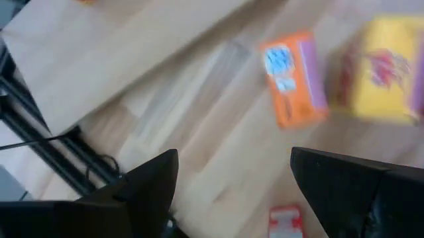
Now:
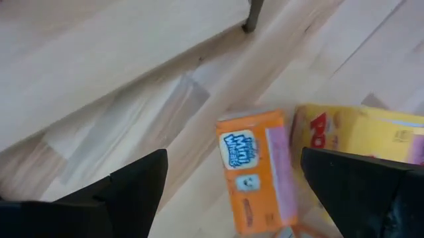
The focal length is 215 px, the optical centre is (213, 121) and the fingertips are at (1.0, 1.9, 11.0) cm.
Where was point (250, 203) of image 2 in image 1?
[289, 100]
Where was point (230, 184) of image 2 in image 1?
[273, 87]
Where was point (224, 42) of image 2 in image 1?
[260, 6]
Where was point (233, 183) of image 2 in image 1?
[274, 85]
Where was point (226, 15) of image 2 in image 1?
out of view
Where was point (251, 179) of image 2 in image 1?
[288, 82]
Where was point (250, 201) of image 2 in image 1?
[289, 99]
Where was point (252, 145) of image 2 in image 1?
[289, 56]
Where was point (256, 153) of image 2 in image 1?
[292, 61]
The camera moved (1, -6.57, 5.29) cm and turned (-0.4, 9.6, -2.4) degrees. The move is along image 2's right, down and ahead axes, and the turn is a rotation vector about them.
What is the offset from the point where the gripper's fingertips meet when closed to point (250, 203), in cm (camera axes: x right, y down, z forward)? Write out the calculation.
Same point in image 1: (289, 100)
Lens distortion: small
Without the rotation = (289, 100) rotated by (0.4, -9.6, 2.4) degrees = (251, 102)
Disparity in y = 102 − 203 = -101 px
Pixels from centre = 102 − 121 = -19 px
Depth = (focal length × move down − pixels from centre × move ahead) ÷ disparity = (215 × (-6.57) − (-19) × 5.29) ÷ (-101) = (-1412.55 − (-100.51)) ÷ (-101) = -1312.04 ÷ (-101) = 13.0 cm
Right of the camera = (x − centre x) × depth ÷ focal length = (250 − 213) × 13.0 ÷ 215 = 2.2 cm
Down from the camera = (y − centre y) × depth ÷ focal length = (203 − 121) × 13.0 ÷ 215 = 5.0 cm
Offset = (right, down, depth) − fingertips = (2.2, 5.0, 13.0) − (1.0, 1.9, 11.0) = (1.2, 3.1, 2.0) cm
Would the fingertips close on that exact spot? no
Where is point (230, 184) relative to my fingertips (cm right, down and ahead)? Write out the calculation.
Same point in image 1: (273, 87)
Lens distortion: small
Without the rotation = (273, 87) rotated by (0.4, -9.6, 2.4) degrees = (237, 88)
Disparity in y = 88 − 184 = -96 px
Pixels from centre = 88 − 121 = -33 px
Depth = (focal length × move down − pixels from centre × move ahead) ÷ disparity = (215 × (-6.57) − (-33) × 5.29) ÷ (-96) = (-1412.55 − (-174.57)) ÷ (-96) = -1237.98 ÷ (-96) = 12.9 cm
Right of the camera = (x − centre x) × depth ÷ focal length = (230 − 213) × 12.9 ÷ 215 = 1.0 cm
Down from the camera = (y − centre y) × depth ÷ focal length = (184 − 121) × 12.9 ÷ 215 = 3.8 cm
Offset = (right, down, depth) − fingertips = (1.0, 3.8, 12.9) − (1.0, 1.9, 11.0) = (0.0, 1.9, 1.9) cm
Would the fingertips close on that exact spot? no
